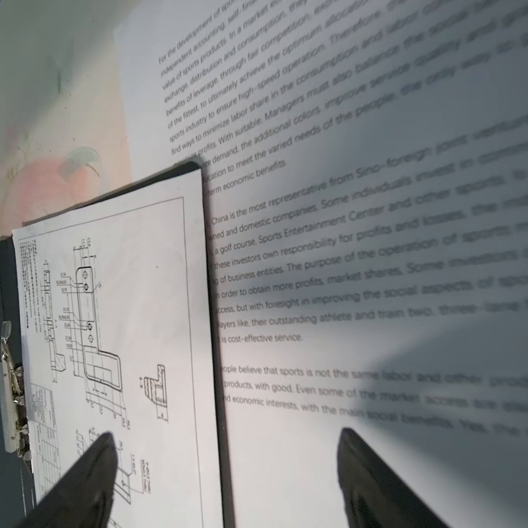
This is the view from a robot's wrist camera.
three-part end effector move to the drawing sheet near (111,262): left by 65 millimeters, up by 12 millimeters, forward by 103 millimeters
